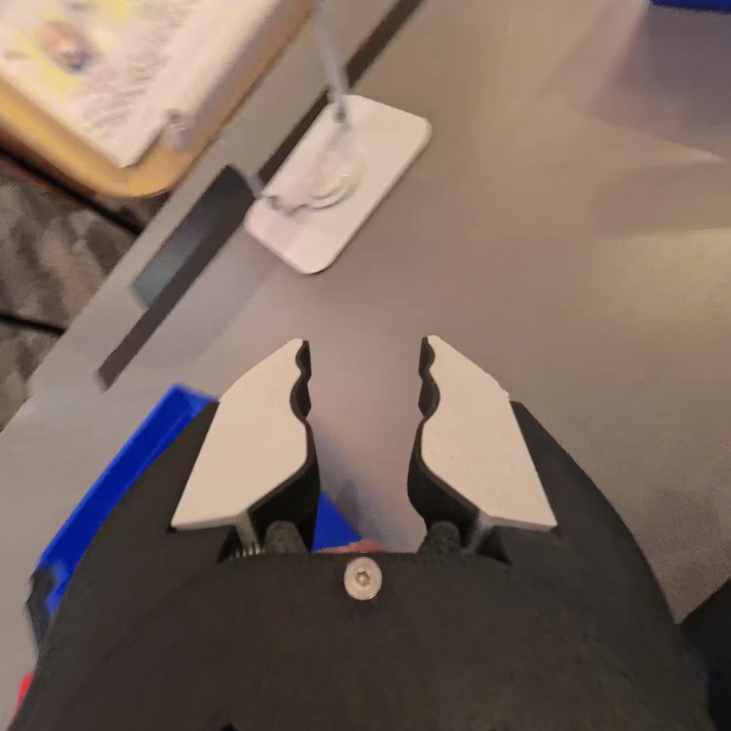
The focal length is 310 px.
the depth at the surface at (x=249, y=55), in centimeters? 22.2 cm
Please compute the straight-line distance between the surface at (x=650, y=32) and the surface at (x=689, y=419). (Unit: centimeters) 35.8 cm
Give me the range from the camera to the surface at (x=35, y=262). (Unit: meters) 2.153 m
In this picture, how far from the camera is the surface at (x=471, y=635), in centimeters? 4.3 cm
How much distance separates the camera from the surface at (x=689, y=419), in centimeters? 21.7 cm
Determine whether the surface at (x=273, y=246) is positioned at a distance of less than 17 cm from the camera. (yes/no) no
